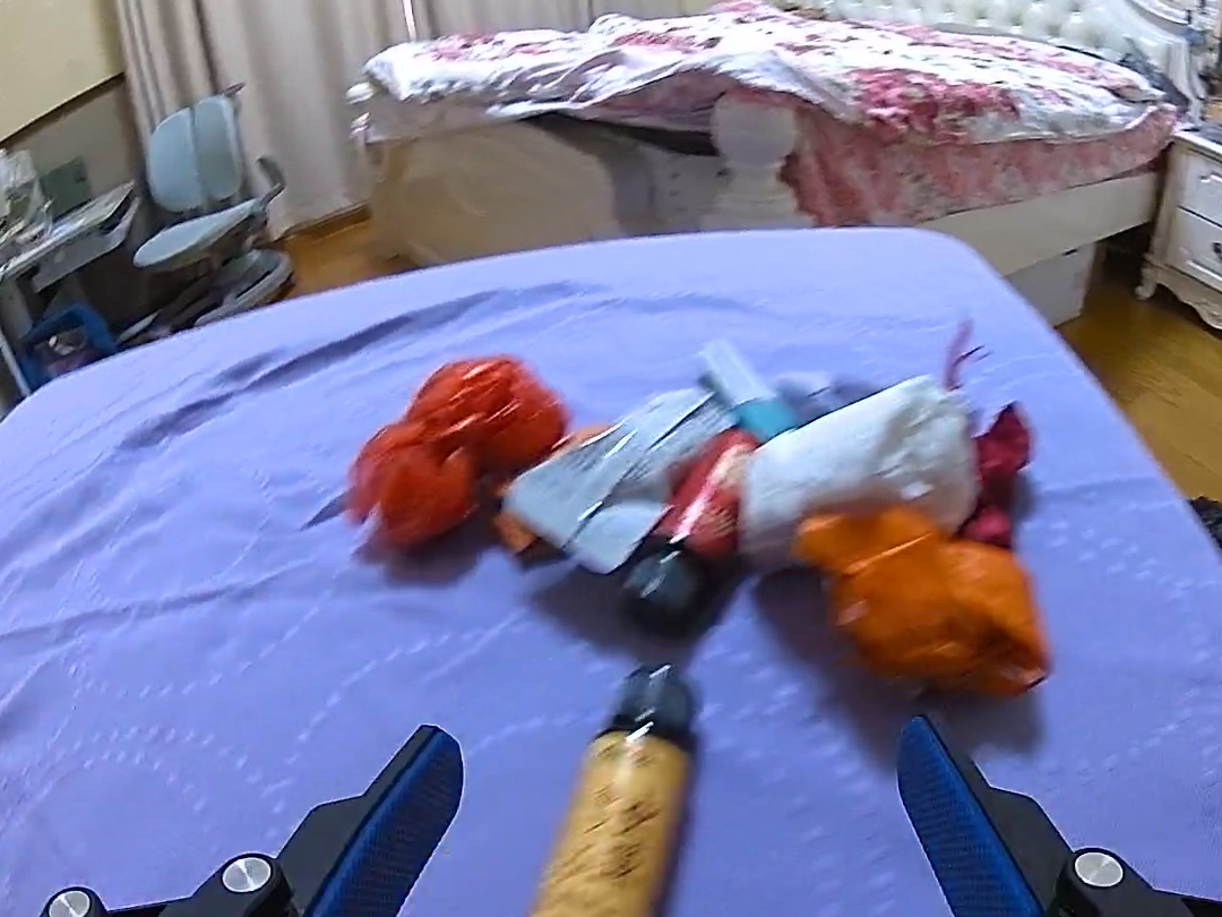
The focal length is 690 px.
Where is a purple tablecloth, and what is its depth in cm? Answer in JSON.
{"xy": [103, 675], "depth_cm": 18.6}
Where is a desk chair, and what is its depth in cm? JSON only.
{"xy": [205, 188], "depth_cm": 170.2}
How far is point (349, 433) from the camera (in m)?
0.275
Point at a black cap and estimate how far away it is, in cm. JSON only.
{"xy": [655, 702], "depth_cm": 15.4}
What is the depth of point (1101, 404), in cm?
24.9
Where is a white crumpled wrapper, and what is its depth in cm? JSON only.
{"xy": [867, 460], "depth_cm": 15.5}
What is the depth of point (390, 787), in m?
0.091
